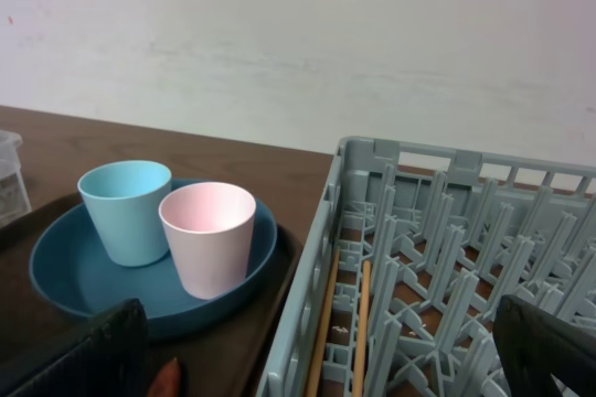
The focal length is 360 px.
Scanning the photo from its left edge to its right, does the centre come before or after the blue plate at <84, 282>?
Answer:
after
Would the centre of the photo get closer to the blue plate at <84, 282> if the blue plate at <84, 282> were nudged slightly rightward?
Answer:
yes
